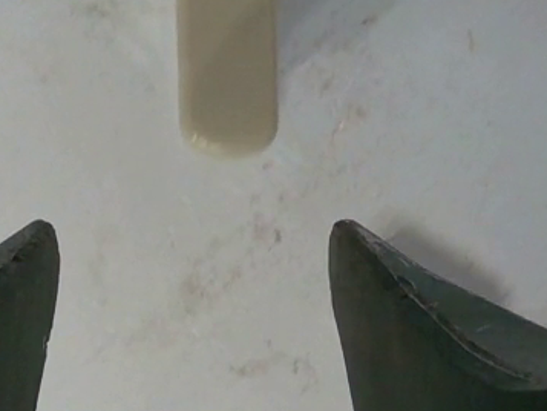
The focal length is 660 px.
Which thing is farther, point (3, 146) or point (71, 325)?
point (71, 325)

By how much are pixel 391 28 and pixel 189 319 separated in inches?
5.20

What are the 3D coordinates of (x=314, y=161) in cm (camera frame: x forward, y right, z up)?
(24.6, 1.4, 1.6)

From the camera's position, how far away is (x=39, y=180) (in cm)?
23.6

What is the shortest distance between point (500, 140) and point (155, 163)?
126 millimetres

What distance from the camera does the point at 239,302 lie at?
25.9 cm

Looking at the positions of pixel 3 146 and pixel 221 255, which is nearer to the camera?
pixel 3 146

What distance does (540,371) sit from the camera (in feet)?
0.227

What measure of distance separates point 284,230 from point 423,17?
0.091m

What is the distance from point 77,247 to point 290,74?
0.335 feet

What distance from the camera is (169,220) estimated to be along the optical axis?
246 mm

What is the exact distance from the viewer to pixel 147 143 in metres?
0.237

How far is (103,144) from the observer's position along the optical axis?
23.5 centimetres

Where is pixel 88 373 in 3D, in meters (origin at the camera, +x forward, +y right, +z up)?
(0.261, -0.074, -0.066)

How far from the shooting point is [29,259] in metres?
0.120

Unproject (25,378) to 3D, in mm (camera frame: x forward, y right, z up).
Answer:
(118, -45, -31)

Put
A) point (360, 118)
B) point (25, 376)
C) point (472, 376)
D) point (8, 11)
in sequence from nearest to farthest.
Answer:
point (472, 376) < point (25, 376) < point (8, 11) < point (360, 118)

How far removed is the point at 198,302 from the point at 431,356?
6.97 inches

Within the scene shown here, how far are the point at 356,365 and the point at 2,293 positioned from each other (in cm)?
6.6

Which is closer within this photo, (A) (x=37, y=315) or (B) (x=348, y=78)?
(A) (x=37, y=315)

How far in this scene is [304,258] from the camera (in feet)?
0.841

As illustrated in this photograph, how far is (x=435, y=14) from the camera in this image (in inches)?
9.26

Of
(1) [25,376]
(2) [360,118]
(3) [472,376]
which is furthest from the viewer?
(2) [360,118]
